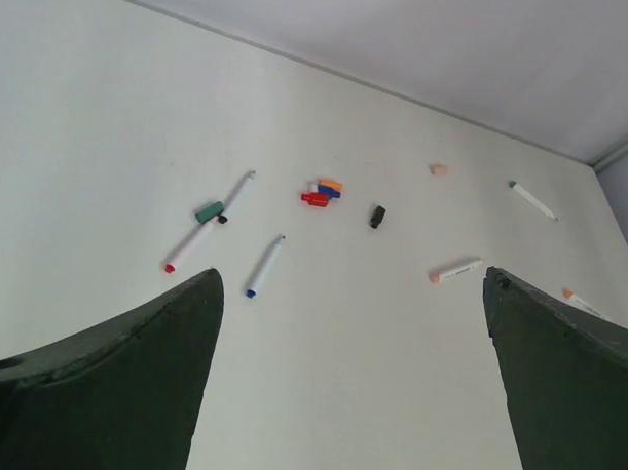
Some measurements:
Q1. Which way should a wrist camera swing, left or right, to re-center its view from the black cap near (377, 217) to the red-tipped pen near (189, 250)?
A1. Left.

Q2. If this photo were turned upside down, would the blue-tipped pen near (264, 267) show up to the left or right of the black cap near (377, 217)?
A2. Right.

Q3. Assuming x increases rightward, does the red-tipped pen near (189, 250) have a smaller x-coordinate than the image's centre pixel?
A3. Yes.

